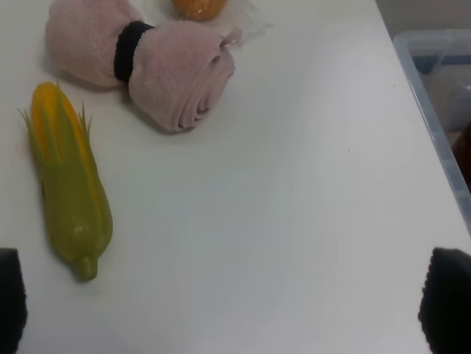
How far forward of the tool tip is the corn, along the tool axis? about 10 inches
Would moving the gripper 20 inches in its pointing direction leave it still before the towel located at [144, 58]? no
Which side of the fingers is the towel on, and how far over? left 2 inches
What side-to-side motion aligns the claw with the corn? left 4 inches
